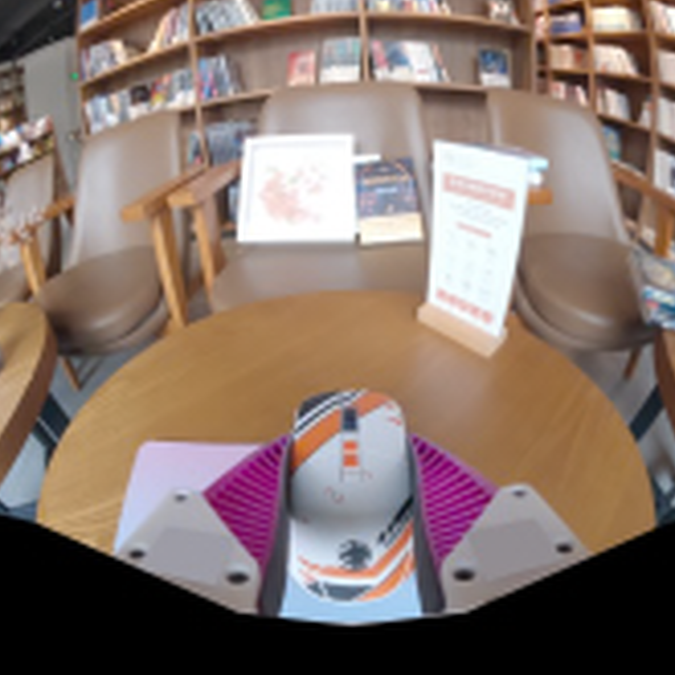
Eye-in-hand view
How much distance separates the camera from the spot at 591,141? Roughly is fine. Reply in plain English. The spot at 591,141 has a depth from the camera of 74 cm.
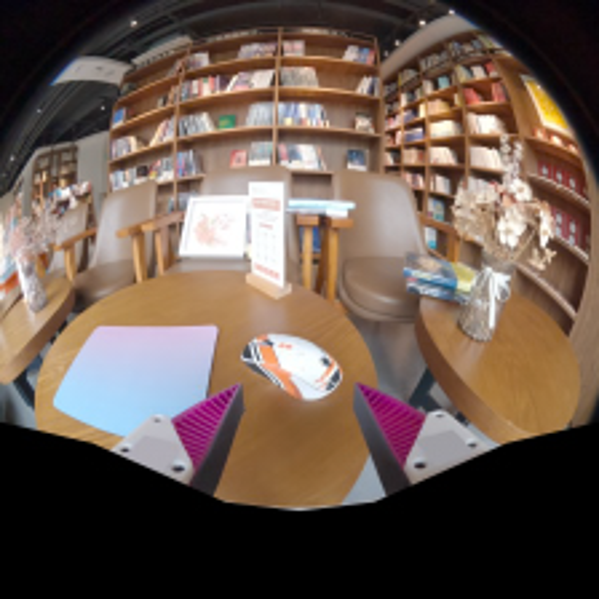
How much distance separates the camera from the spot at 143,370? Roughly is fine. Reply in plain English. The spot at 143,370 has a depth from the camera of 25 cm.
